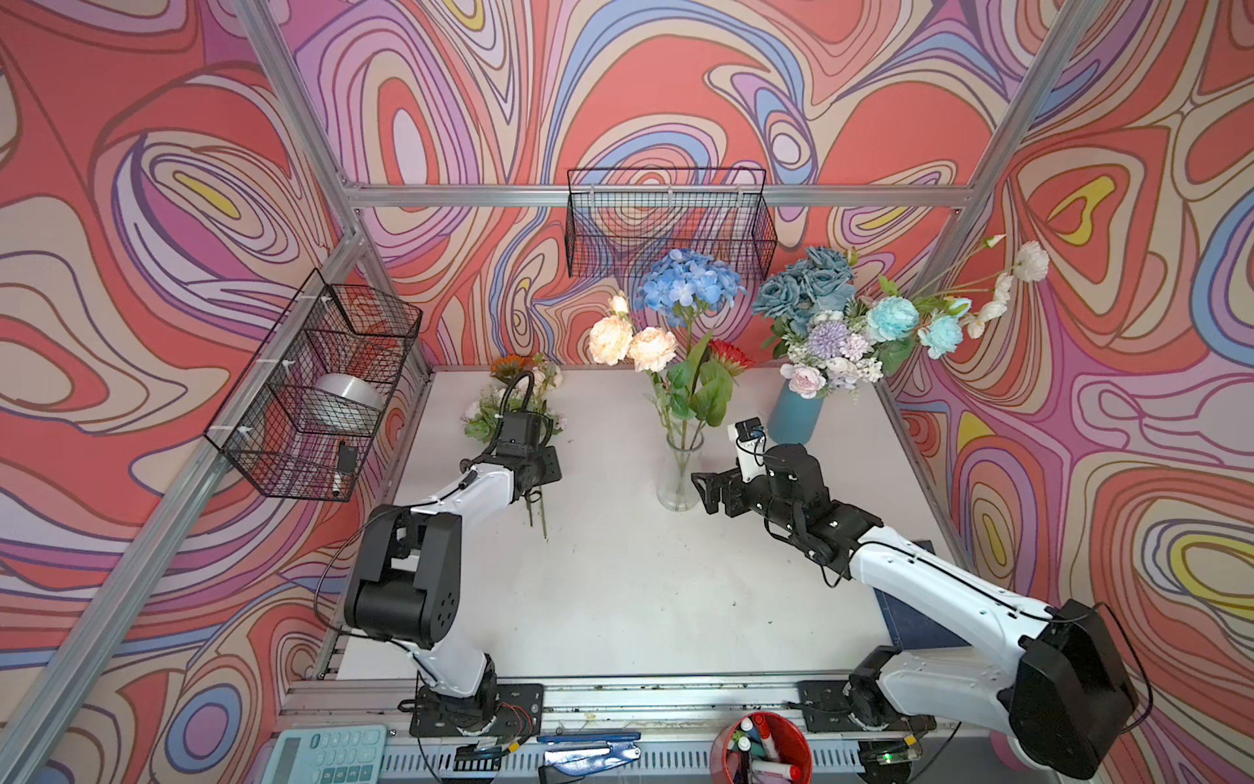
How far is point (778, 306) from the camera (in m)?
0.835
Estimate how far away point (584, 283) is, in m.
1.103
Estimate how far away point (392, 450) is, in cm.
112.2
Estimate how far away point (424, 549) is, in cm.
47.7
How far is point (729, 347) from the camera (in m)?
0.774
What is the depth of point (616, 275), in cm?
110.3
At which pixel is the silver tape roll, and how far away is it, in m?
(351, 402), 0.706 m
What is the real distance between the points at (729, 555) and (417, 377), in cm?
89.7
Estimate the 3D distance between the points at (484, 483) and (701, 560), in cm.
47.6
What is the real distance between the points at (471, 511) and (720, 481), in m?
0.367
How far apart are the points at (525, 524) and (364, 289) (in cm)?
52.1
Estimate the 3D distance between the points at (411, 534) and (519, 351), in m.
0.787
